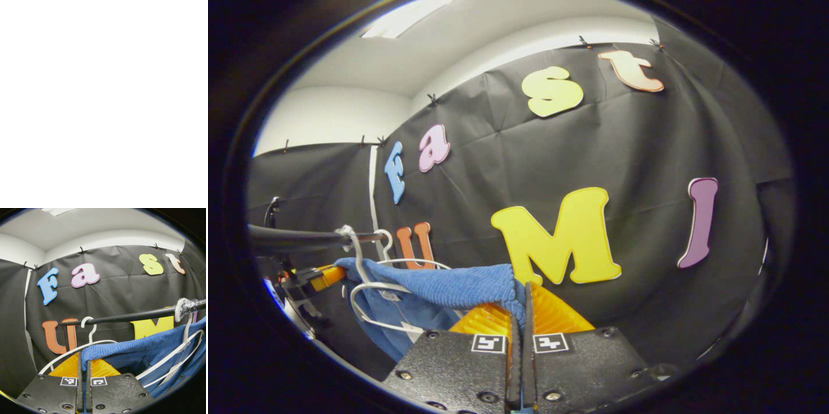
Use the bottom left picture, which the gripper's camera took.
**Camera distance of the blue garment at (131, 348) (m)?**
Around 0.136 meters.

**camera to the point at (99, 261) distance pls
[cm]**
Around 60.6 centimeters.

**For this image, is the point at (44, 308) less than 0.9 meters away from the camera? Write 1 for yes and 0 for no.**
1

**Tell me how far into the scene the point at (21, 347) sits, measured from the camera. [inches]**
Around 17.2 inches.

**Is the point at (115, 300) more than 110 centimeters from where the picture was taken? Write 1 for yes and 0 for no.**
0

